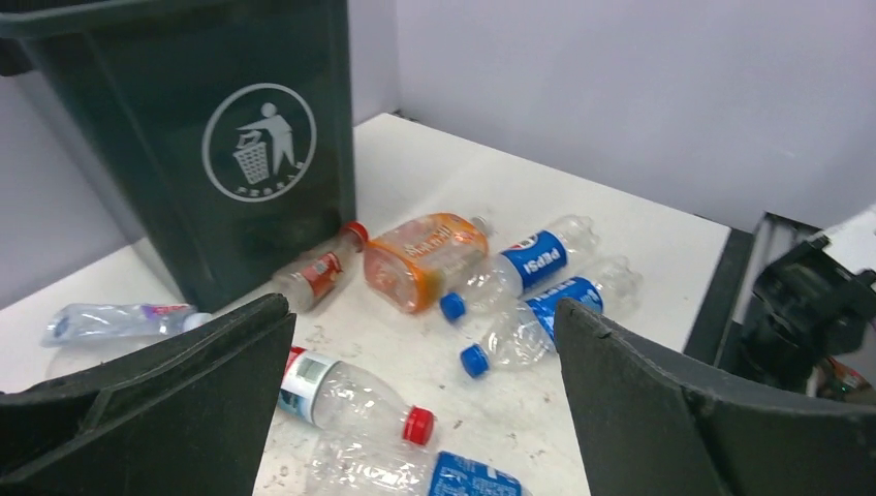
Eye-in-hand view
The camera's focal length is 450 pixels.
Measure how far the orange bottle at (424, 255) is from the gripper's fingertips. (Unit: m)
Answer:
I'd put it at 0.403m.
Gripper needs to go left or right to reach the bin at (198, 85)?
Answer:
My answer: left.
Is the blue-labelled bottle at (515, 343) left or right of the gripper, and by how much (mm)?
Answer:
Best guess: 91mm right.
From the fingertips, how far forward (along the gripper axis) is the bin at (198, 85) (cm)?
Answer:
I'd say 27.7cm.
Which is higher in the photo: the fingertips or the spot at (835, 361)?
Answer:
The fingertips are higher in the photo.
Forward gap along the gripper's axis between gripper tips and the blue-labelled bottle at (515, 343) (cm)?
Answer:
About 15.2cm along the axis.
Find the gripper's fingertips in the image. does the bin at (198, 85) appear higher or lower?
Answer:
In the image, the bin at (198, 85) appears higher than the gripper's fingertips.
